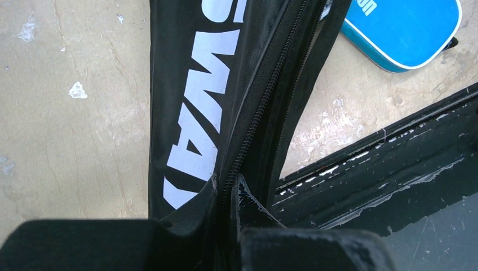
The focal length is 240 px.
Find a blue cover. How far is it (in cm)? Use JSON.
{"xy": [402, 30], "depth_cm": 25.8}
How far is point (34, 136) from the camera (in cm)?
24.5
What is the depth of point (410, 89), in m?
0.288
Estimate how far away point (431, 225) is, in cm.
30.7
